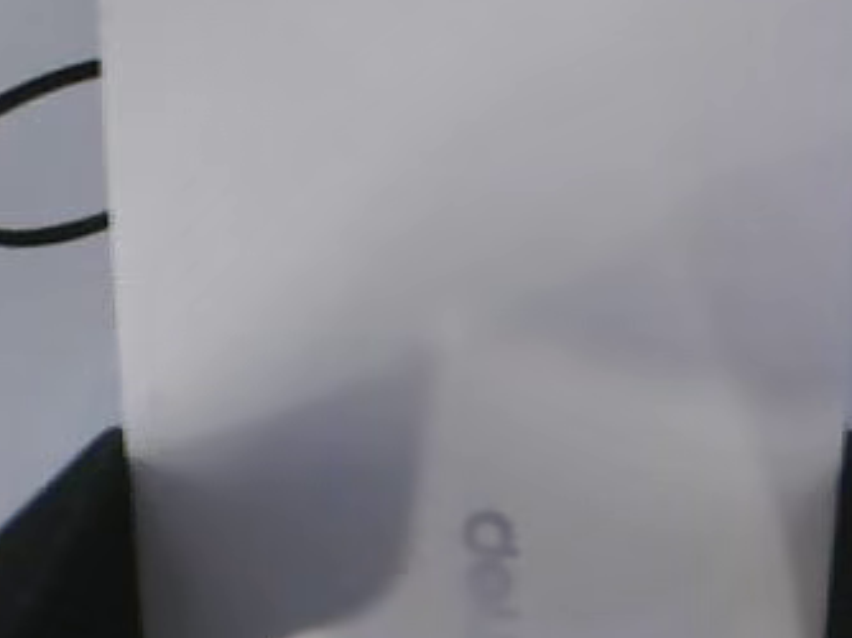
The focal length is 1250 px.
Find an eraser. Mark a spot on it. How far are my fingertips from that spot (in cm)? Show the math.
Where the fingertips would meet: pixel (483, 504), depth ≈ 12.1 cm
Eraser: pixel (478, 241), depth ≈ 10.0 cm
Ahead = object depth - fingertip depth = 10.0 - 12.1 = -2.1 cm
Right of the fingertips ≈ 0.0 cm
Down from the fingertips ≈ -2.6 cm
Straight-line distance = √(ahead² + right² + down²) = √((-2.1)² + 0.0² + (-2.6)²) = 3.3 cm
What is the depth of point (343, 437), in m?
0.103
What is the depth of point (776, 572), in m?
0.107
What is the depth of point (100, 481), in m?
0.104
